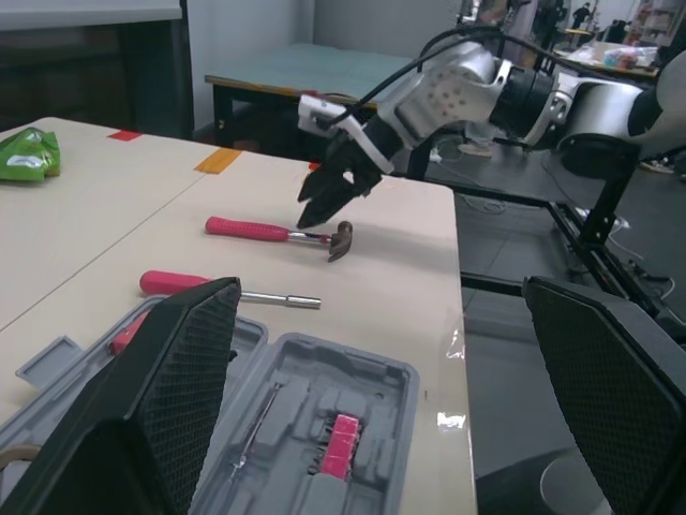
Depth to the spot at pixel (x=204, y=452), please.
1) 21.1 cm
2) 34.7 cm
3) 12.8 cm
4) 7.8 cm
Answer: 4)
Is the distance from the camera to the spot at pixel (x=594, y=219) smaller than the distance from the camera to the spot at pixel (x=89, y=328)?
1) No
2) Yes
Answer: 1)
Give the depth of the spot at pixel (x=27, y=193) relative to the camera.
1) 82.7 cm
2) 54.3 cm
3) 126.1 cm
Answer: 2)
Is it more than 17 cm from the camera to the spot at pixel (x=273, y=329)?
1) No
2) Yes
Answer: 2)
